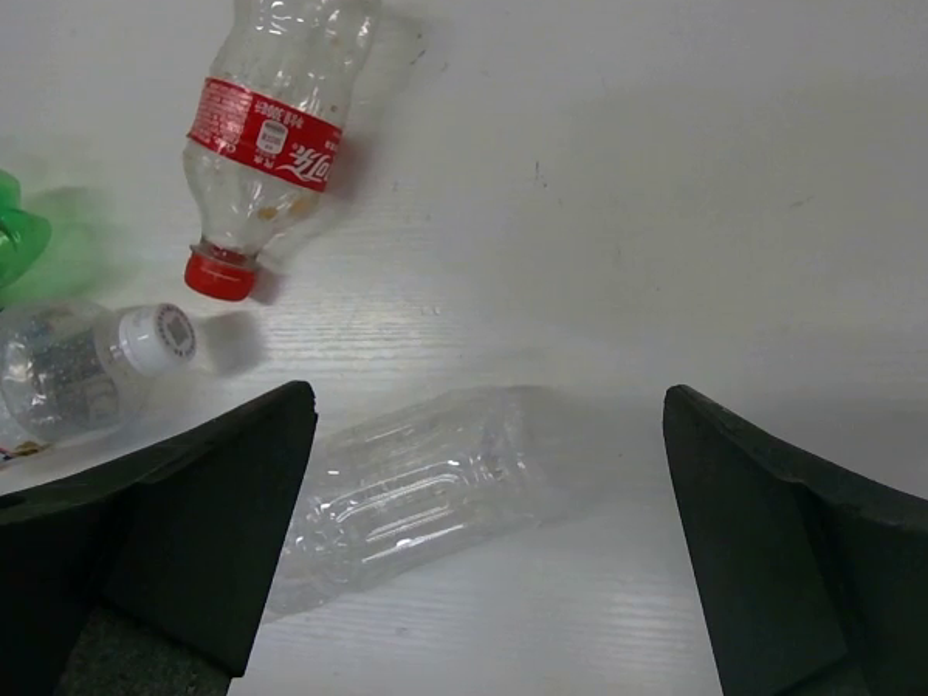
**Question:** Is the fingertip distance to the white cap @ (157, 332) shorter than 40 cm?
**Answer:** yes

